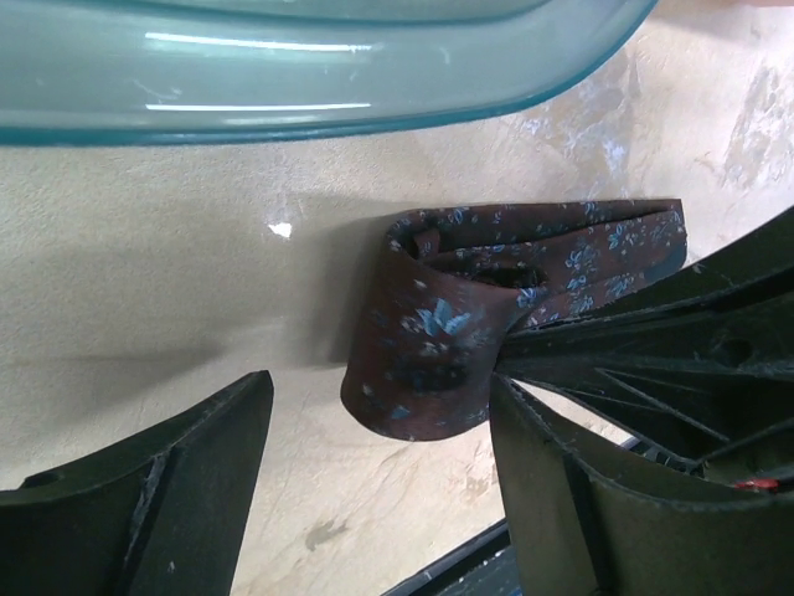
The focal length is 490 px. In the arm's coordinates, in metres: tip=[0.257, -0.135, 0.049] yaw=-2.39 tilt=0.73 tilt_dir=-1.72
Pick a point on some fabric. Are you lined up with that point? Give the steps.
Fabric: pixel (475, 298)
Going straight down, the gripper lands at: (315, 329)
Gap right in the image ≈ 0.033 m
Gap up in the image ≈ 0.022 m
Image right, in the arm's axes = (cos(yaw), sin(yaw)) = (cos(-2.39), sin(-2.39)) = (-0.731, -0.683)
Image up, in the arm's axes = (-sin(yaw), cos(yaw)) = (0.683, -0.731)
Move = gap right × image right + gap up × image up = 0.033 × (-0.731, -0.683) + 0.022 × (0.683, -0.731) = (-0.009, -0.039) m
Goal = tip + move = (0.257, -0.135) + (-0.009, -0.039) = (0.248, -0.174) m
Distance to move = √((-0.009)² + (-0.039)²) = 0.040 m
Lined up (within 0.02 m)? 0.040 ≥ 0.02, so no
